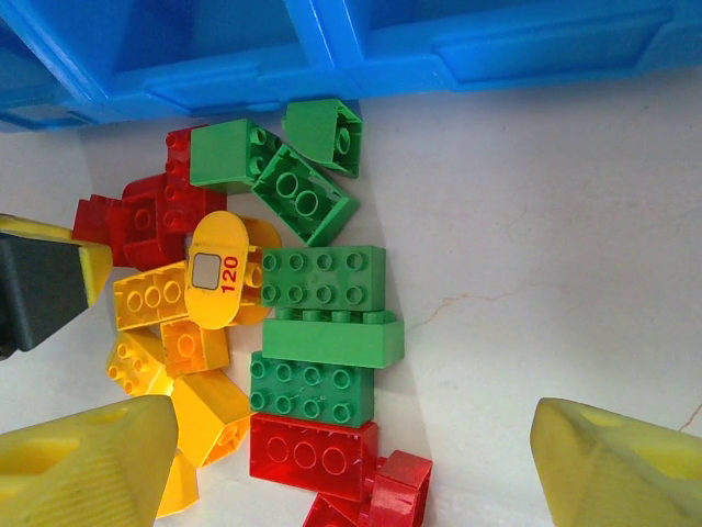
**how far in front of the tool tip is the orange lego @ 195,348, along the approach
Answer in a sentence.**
The approach depth from the fingertips to the orange lego @ 195,348 is about 12.7 cm.

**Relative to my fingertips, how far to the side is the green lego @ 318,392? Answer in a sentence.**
The off-center distance of the green lego @ 318,392 from the gripper centerline is 1.7 cm left.

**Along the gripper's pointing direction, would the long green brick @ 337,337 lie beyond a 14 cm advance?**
No.

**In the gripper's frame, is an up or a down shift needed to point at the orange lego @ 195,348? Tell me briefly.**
Shift down.

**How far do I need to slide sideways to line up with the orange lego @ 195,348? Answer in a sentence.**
To be in line with the orange lego @ 195,348, the fingertips should slide 9.0 cm left.

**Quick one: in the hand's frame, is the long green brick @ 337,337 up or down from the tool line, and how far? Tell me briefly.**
You'd move 4.6 cm down.

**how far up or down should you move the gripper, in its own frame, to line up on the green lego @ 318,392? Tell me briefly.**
It's 8.0 cm down.

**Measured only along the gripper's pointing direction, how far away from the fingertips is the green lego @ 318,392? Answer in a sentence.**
The green lego @ 318,392 lies ahead of the gripper tips, along the gripper axis, by 9.3 cm.

